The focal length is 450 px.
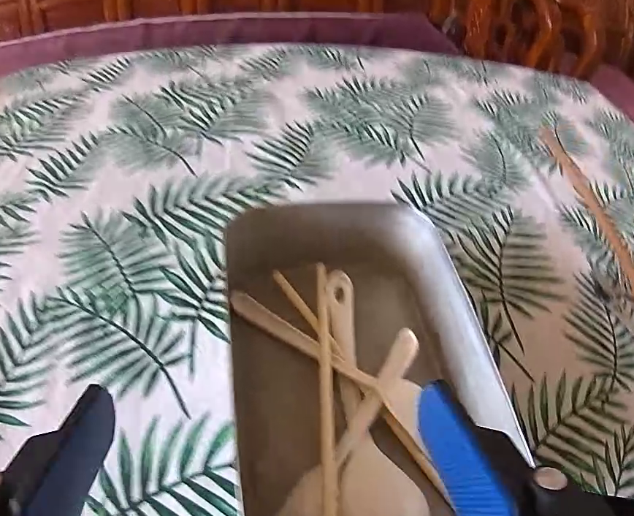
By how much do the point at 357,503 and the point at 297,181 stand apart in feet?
0.839

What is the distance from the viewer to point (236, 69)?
52.0 centimetres

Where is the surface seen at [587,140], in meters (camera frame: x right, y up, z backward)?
(0.365, 0.156, -0.508)

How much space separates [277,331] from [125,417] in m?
0.097

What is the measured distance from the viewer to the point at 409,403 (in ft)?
0.702

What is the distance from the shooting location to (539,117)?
527mm

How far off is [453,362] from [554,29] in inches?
29.91

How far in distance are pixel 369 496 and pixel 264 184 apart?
252 millimetres

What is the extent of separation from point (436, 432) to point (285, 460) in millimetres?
121

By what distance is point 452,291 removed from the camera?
0.772 ft

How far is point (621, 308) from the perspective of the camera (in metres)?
0.303

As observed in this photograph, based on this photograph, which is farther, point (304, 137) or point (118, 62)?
point (118, 62)

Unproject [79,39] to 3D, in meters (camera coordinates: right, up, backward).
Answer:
(-0.569, 0.548, -0.902)

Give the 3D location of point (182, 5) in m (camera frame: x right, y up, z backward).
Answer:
(-0.347, 0.693, -1.047)

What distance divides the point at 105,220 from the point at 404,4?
1160 mm

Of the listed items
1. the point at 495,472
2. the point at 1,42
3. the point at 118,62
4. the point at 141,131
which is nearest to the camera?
the point at 495,472

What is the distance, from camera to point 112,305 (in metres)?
0.260

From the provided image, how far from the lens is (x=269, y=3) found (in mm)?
1083

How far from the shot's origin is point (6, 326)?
0.236 metres

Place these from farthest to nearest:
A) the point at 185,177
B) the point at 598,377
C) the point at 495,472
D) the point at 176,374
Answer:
the point at 185,177, the point at 598,377, the point at 176,374, the point at 495,472

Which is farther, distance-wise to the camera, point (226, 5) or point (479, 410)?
point (226, 5)

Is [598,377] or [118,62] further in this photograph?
[118,62]

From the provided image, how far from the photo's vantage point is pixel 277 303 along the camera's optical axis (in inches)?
10.51
